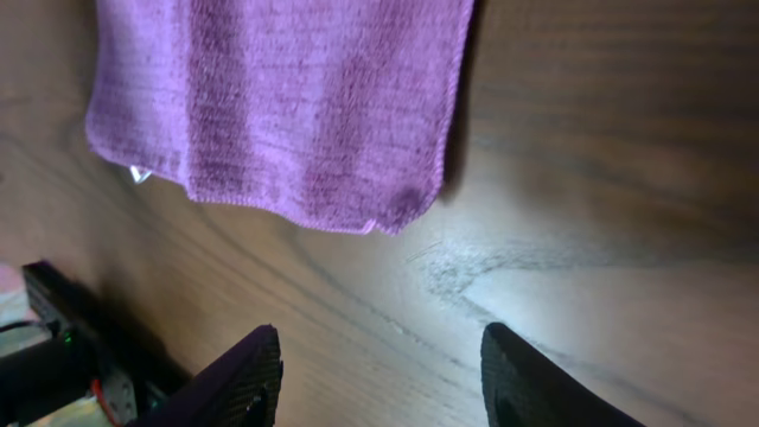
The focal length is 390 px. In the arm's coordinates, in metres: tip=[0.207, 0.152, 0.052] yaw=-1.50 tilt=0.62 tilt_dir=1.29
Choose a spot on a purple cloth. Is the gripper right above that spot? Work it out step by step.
Purple cloth: at (275, 100)
Where the gripper would land: (471, 270)
Gap right in the picture ≈ -0.101 m
Gap up in the picture ≈ 0.065 m
Picture right, in the arm's axes = (cos(yaw), sin(yaw)) = (cos(-1.50), sin(-1.50)) = (0.071, -0.997)
Picture up, in the arm's axes = (-sin(yaw), cos(yaw)) = (0.997, 0.071)
Move = gap right × picture right + gap up × picture up = -0.101 × (0.071, -0.997) + 0.065 × (0.997, 0.071) = (0.058, 0.105) m
Target = tip + move = (0.207, 0.152) + (0.058, 0.105) = (0.265, 0.257) m
Length of the move = √(0.058² + 0.105²) = 0.120 m
Lined up (within 0.02 m)? 0.120 ≥ 0.02, so no
